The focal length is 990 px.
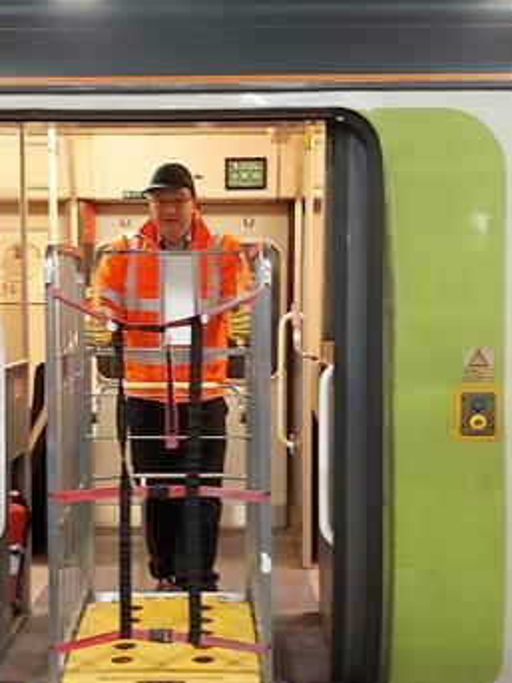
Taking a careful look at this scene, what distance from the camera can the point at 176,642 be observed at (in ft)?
9.75

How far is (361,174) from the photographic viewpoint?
3.25m

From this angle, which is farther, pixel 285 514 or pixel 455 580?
pixel 285 514

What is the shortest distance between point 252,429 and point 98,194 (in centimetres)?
312

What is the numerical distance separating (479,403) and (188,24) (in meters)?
1.55

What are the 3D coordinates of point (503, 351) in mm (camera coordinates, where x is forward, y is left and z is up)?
(3177, -783, -34)

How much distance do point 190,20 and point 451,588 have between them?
6.68 feet

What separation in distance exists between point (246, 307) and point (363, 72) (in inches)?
35.8

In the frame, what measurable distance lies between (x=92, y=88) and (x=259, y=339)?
0.98m

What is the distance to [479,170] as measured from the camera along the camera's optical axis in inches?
125

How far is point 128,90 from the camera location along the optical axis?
10.4 feet

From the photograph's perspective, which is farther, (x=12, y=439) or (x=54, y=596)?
(x=12, y=439)

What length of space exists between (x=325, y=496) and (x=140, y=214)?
330 centimetres

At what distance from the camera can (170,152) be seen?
5954mm

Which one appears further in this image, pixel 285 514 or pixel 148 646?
pixel 285 514

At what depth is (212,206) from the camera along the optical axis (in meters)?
6.05

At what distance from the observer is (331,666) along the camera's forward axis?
329 cm

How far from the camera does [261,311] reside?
2981 mm

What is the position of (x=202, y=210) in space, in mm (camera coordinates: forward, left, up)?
(6080, 333, 805)

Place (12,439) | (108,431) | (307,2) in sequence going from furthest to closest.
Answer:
(108,431), (12,439), (307,2)

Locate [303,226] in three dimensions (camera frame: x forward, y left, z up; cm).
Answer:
(551, -26, 64)

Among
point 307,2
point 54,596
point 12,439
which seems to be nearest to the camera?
point 54,596

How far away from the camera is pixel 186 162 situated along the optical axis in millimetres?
5941
